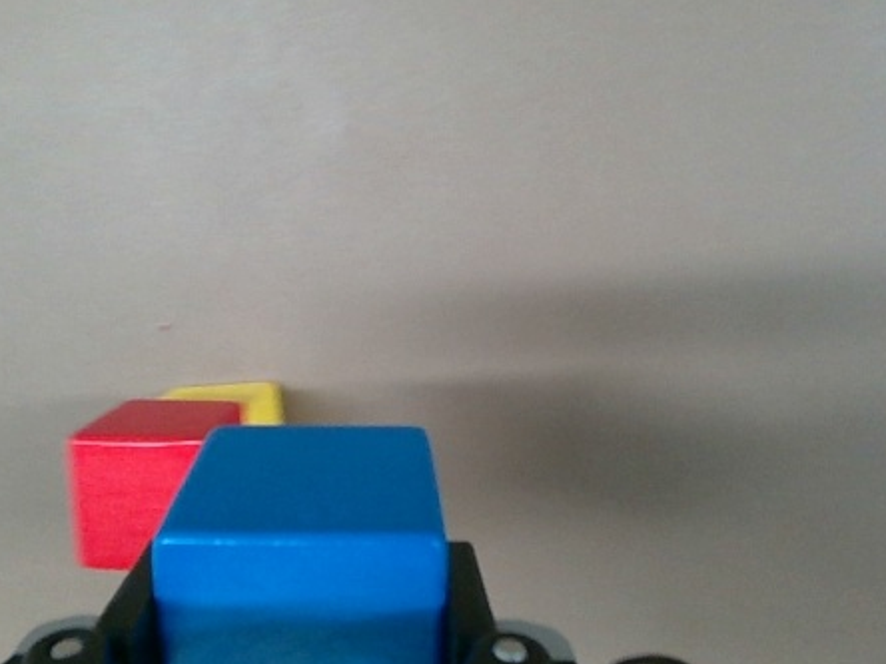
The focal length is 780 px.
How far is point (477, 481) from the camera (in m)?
0.339
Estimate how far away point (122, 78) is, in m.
0.328
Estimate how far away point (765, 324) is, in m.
0.316
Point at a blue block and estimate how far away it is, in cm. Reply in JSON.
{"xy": [302, 555], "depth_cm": 12.0}
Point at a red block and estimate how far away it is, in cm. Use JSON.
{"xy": [132, 455], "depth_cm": 25.1}
